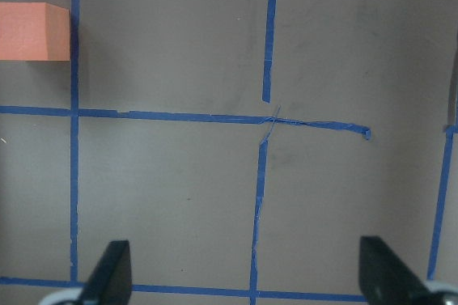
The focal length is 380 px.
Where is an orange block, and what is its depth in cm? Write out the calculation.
Pixel: (31, 29)
Opposite edges: (32, 2), (32, 60)
Size in pixels = 60 − 2 = 58 px
True size ≈ 6.2 cm
Distance = focal length × true size / size in pixels = 380 × 6.2 / 58 = 40.6 cm
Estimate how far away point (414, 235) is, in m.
0.495
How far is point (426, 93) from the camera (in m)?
0.472
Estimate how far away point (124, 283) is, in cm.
13.6
